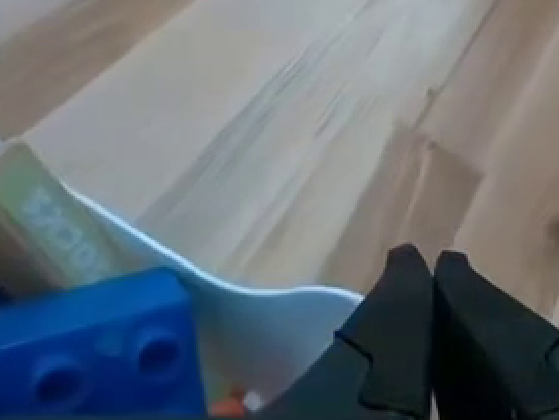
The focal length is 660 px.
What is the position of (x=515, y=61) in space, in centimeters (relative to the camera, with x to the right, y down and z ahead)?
(10.9, -6.8, 28.6)

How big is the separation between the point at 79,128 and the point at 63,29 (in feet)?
0.137

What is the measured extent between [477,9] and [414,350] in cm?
26.5

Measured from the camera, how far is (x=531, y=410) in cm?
5.8

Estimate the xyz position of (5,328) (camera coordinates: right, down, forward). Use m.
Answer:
(-0.044, 0.019, 0.113)

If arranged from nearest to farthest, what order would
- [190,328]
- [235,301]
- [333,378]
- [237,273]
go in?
[333,378]
[190,328]
[235,301]
[237,273]

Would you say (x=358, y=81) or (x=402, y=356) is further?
(x=358, y=81)

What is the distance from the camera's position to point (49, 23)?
0.232 m

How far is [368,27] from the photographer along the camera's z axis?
0.894ft

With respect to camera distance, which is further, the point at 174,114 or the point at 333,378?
the point at 174,114

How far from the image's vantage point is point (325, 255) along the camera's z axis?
21.4 centimetres

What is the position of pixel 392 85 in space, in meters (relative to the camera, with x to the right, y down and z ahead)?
(0.046, -0.050, 0.259)

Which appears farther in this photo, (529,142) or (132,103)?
(529,142)

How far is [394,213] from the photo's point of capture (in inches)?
8.99

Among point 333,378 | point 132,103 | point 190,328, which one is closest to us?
point 333,378

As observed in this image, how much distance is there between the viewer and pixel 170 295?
0.120m

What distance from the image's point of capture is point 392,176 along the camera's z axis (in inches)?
9.28

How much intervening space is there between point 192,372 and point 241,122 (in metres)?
0.126

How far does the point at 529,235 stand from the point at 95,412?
0.177 metres

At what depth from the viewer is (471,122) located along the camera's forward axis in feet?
0.852

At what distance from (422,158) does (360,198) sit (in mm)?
34

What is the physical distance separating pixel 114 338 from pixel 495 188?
17.4cm

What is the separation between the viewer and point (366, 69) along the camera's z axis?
0.260 metres
